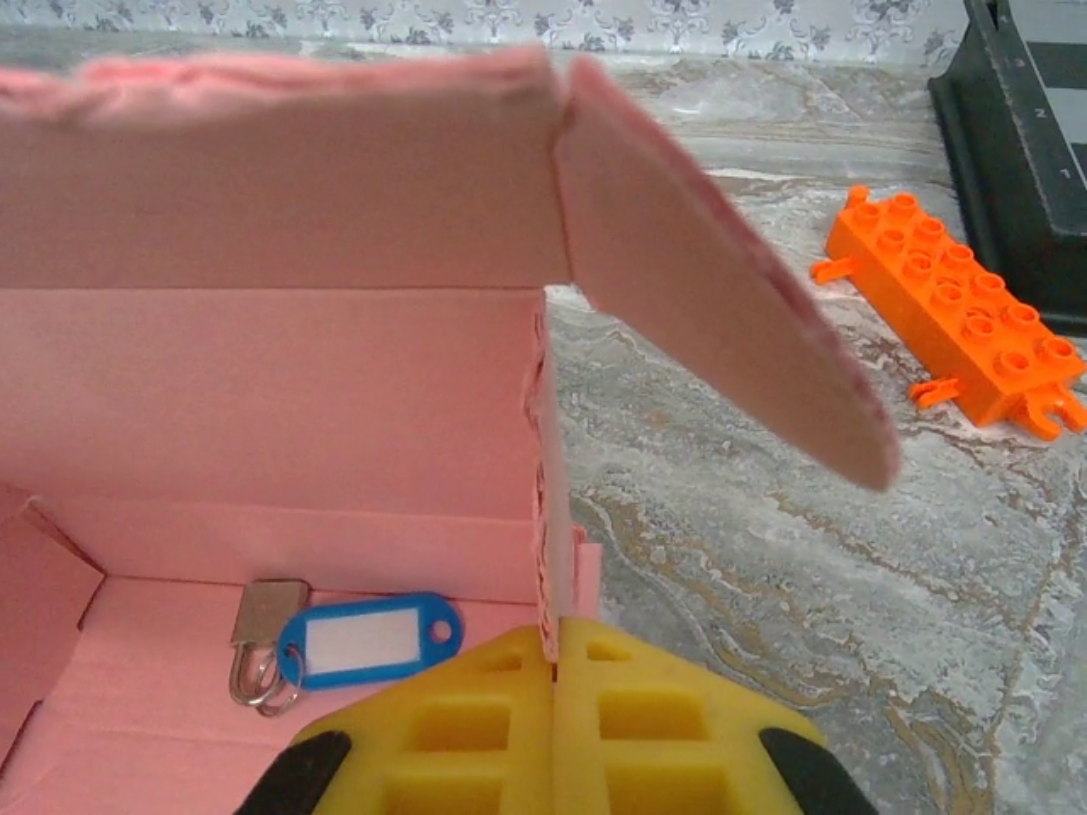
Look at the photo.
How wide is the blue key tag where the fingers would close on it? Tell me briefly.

The blue key tag has a width of 0.8 inches.

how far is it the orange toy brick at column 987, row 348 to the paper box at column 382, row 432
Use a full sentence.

The distance separating the orange toy brick at column 987, row 348 and the paper box at column 382, row 432 is roughly 7.9 inches.

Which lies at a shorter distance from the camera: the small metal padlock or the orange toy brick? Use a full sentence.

Looking at the small metal padlock and the orange toy brick, what sits nearer the lens is the small metal padlock.

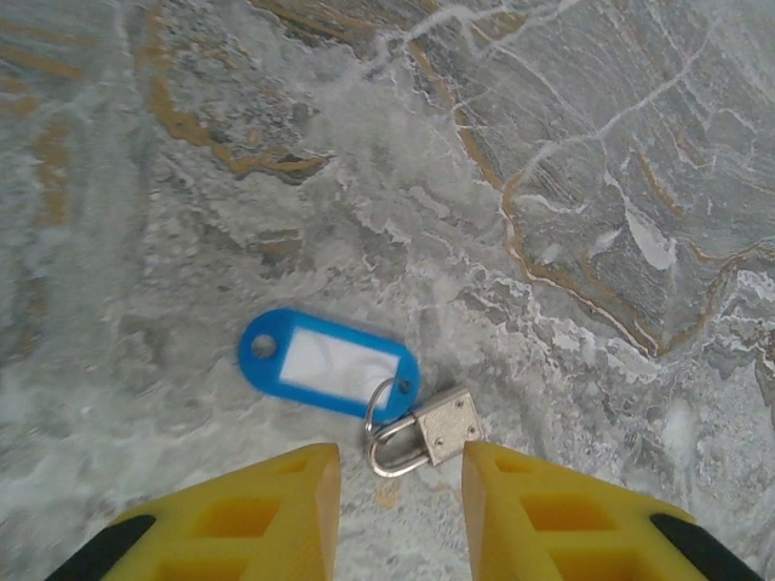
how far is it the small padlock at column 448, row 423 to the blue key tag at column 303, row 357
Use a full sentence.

The distance separating the small padlock at column 448, row 423 and the blue key tag at column 303, row 357 is roughly 1.7 inches.

